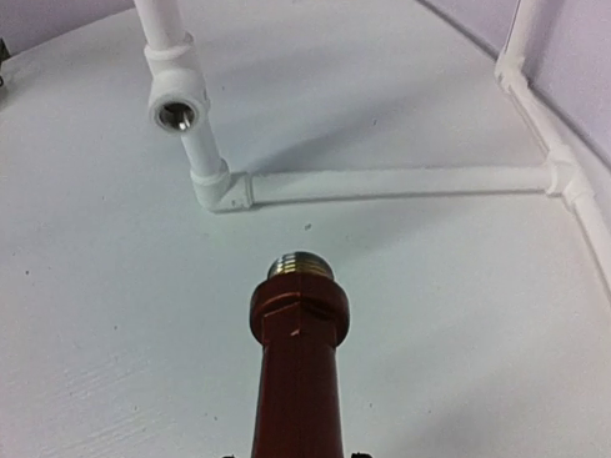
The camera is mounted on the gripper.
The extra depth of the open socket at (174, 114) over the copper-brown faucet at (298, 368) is 0.165 m.
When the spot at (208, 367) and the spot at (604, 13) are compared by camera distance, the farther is the spot at (604, 13).
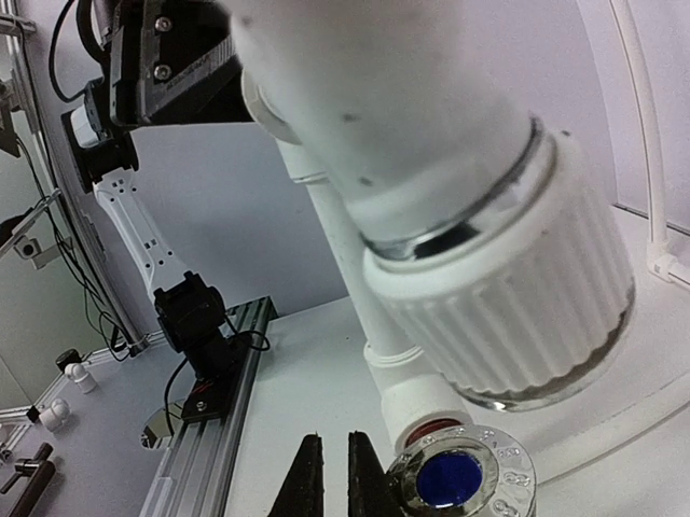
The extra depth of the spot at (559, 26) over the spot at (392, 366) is 0.360 m.
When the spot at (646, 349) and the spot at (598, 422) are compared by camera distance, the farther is the spot at (646, 349).
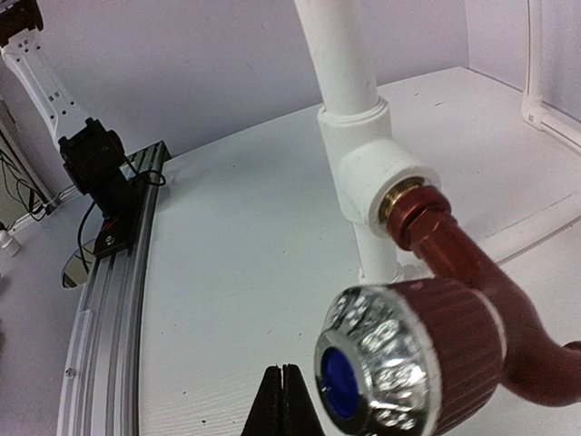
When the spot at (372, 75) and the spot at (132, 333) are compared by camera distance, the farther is the spot at (132, 333).
